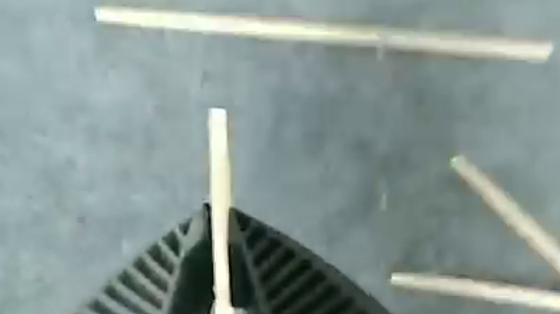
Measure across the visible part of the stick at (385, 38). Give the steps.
Physical span ≈ 19.4 cm
Edges: (95, 13), (550, 53)
Span in pixels = √((550 - 95)² + (53 - 13)²) = 457 px
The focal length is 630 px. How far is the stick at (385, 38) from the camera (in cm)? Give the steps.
Distance from the camera = focal length × physical span / span in pixels = 630 × 19.4 / 457 = 26.7 cm
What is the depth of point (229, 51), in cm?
26.9
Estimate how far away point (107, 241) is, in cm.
25.1
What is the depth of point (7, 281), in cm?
24.8
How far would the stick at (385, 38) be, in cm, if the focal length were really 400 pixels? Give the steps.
Distance from the camera = focal length × physical span / span in pixels = 400 × 19.4 / 457 = 17.0 cm
